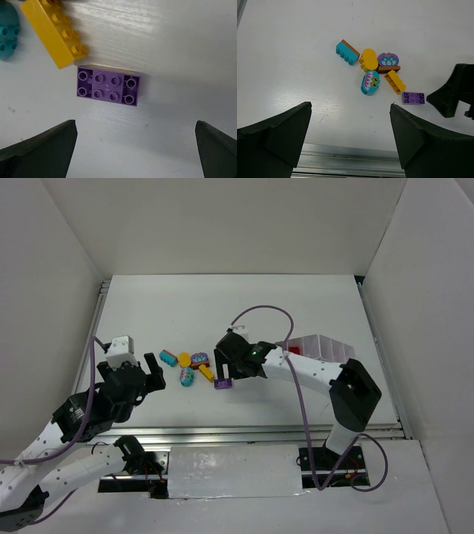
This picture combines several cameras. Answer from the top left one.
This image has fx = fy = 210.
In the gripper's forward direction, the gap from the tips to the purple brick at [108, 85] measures 0.061 m.
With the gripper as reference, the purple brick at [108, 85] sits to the left.
